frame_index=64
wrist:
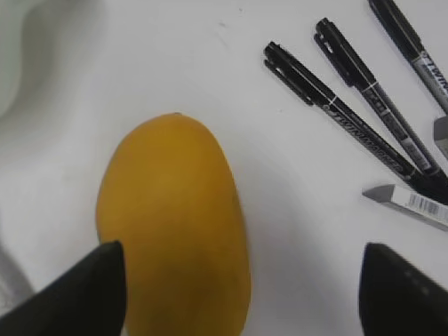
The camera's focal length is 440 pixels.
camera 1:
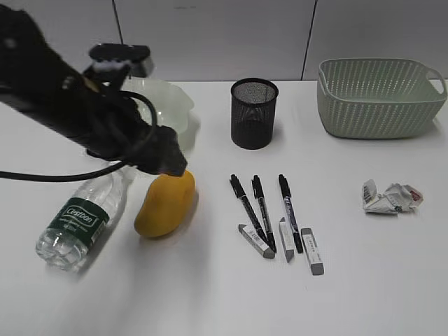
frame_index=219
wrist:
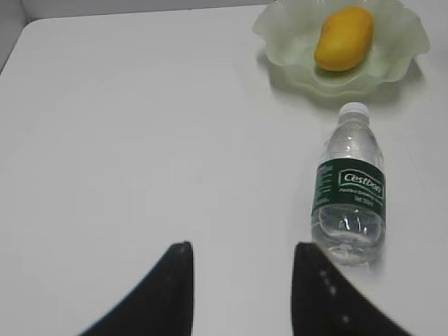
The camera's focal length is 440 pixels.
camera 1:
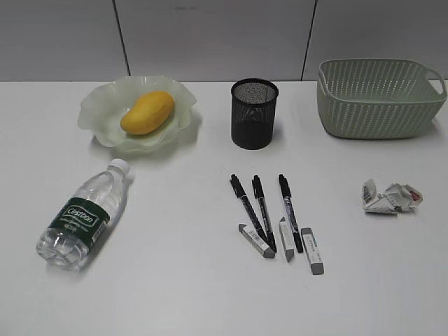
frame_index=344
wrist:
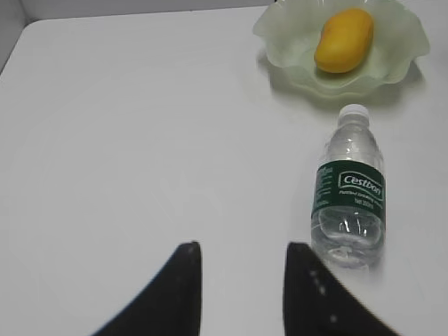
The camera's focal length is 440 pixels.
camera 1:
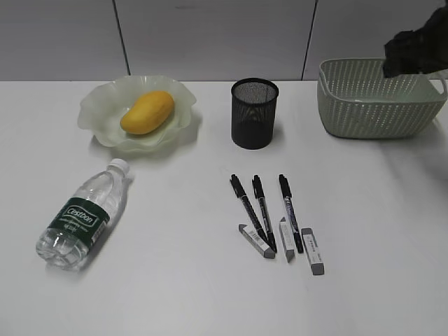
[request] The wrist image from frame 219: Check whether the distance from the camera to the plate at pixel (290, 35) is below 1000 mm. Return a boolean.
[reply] true
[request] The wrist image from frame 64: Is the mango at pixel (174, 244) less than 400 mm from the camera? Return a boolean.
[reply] true
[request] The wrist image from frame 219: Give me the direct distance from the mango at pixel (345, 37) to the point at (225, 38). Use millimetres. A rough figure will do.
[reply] 182 mm
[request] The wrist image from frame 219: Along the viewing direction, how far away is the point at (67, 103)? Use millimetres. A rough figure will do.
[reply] 560 mm
